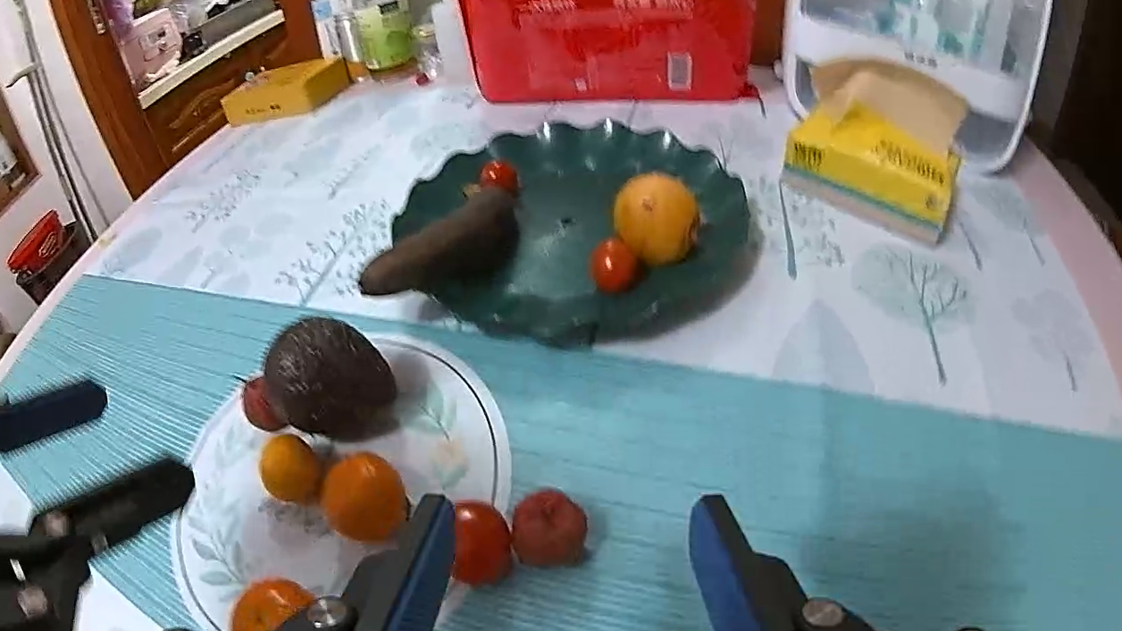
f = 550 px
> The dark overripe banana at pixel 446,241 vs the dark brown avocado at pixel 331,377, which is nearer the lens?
The dark brown avocado is in front.
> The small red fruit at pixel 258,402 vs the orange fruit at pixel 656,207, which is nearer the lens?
The small red fruit is in front.
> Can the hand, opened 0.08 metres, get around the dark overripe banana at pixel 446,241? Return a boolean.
true
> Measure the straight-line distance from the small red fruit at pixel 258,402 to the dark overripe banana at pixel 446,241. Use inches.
Around 6 inches.
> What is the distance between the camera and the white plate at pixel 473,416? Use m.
0.28 metres or so.
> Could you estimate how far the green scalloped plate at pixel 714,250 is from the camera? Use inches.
The green scalloped plate at pixel 714,250 sits about 13 inches away.
